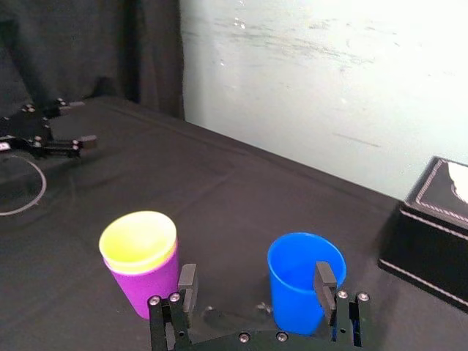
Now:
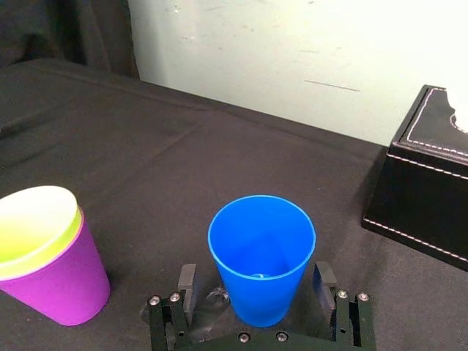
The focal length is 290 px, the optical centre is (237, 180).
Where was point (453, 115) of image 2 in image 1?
[453, 185]
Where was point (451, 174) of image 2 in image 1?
[450, 232]
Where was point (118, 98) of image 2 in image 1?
[172, 138]
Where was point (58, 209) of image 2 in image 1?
[157, 229]
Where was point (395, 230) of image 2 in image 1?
[406, 272]
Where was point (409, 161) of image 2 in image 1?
[417, 219]
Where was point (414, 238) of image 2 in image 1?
[421, 280]
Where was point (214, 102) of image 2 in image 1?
[255, 148]
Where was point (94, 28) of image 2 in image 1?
[151, 74]
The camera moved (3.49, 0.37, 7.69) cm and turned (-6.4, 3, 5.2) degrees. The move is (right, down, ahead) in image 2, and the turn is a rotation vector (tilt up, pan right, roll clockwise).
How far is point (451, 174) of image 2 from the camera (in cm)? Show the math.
Same point in image 1: (450, 232)
Lens distortion: small
Without the rotation = (450, 232) rotated by (6.4, -3, -5.2) degrees = (428, 180)
Parallax in x = 428 − 451 = -23 px
Pixels from centre = 428 − 237 = 191 px
Depth = (focal length × move right − pixels from centre × move ahead) ÷ parallax = (290 × 3.49 − 191 × 7.69) ÷ (-23) = (1012.1 − 1468.79) ÷ (-23) = -456.69 ÷ (-23) = 19.9 cm
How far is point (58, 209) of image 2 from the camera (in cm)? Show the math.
Same point in image 1: (157, 229)
Lens distortion: small
Without the rotation = (157, 229) rotated by (6.4, -3, -5.2) degrees = (145, 204)
Parallax in x = 145 − 58 = 87 px
Pixels from centre = 145 − 237 = -92 px
Depth = (focal length × move right − pixels from centre × move ahead) ÷ parallax = (290 × 3.49 − (-92) × 7.69) ÷ 87 = (1012.1 − (-707.48)) ÷ 87 = 1719.58 ÷ 87 = 19.8 cm
